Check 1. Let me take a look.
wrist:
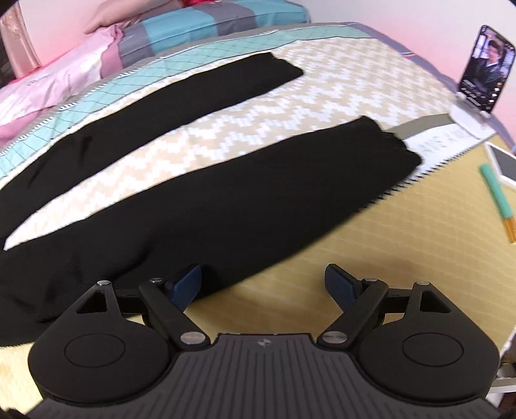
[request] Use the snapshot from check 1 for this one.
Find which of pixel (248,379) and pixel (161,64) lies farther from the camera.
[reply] pixel (161,64)
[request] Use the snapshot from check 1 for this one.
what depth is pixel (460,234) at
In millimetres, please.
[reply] approximately 163 mm
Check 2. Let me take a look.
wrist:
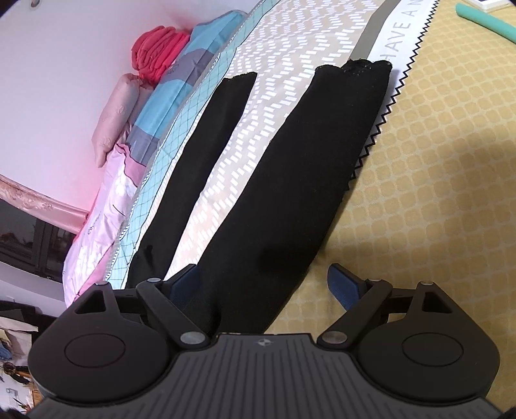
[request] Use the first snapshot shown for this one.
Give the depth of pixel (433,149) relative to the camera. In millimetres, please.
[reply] approximately 218 mm
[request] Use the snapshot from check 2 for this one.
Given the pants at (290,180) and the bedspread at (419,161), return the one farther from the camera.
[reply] the pants
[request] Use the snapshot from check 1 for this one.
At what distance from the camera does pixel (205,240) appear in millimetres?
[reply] approximately 169 mm
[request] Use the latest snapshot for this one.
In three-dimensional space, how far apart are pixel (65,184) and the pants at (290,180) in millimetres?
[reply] approximately 1725 mm
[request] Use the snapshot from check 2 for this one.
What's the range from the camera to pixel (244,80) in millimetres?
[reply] approximately 309 mm
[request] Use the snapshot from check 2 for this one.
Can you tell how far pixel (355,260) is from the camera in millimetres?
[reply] approximately 139 mm
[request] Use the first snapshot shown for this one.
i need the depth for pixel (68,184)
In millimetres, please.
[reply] approximately 223 mm
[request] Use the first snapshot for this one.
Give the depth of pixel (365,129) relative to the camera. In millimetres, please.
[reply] approximately 219 mm
